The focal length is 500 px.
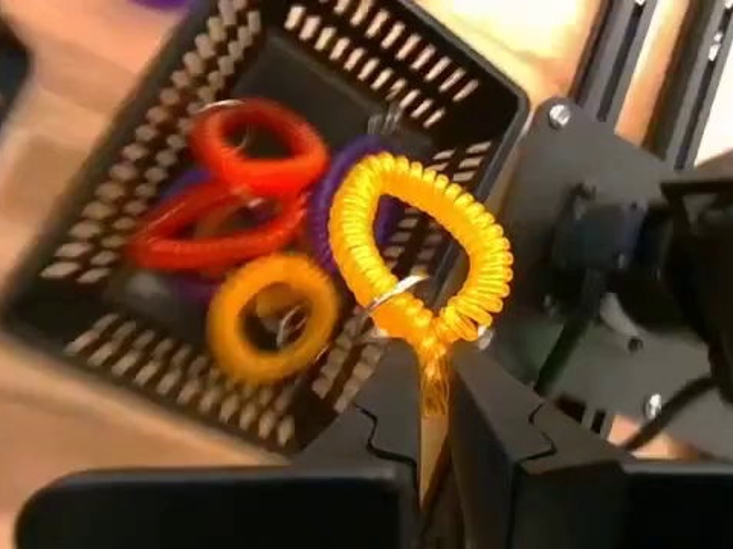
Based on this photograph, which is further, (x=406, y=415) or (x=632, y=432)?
(x=632, y=432)

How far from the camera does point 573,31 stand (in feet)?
0.829

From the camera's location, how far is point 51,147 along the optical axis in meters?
0.187

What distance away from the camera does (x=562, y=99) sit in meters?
0.226

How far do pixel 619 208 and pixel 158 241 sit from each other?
0.562ft

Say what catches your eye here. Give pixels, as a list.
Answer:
- black mesh basket (159,366)

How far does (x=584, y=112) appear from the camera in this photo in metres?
0.230

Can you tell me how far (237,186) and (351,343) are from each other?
75mm

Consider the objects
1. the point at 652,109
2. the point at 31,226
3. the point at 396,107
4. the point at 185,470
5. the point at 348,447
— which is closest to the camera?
the point at 185,470

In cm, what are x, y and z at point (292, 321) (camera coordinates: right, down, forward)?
(-3.0, 1.9, 20.6)

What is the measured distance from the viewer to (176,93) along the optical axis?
0.163 metres

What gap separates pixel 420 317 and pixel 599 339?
137mm

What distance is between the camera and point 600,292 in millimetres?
179

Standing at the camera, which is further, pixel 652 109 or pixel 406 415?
pixel 652 109

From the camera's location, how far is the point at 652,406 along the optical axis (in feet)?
0.797

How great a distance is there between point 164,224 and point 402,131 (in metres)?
0.110

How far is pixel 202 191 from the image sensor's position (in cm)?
17.8

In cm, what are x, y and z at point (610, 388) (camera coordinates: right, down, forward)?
(11.7, 5.5, 23.3)
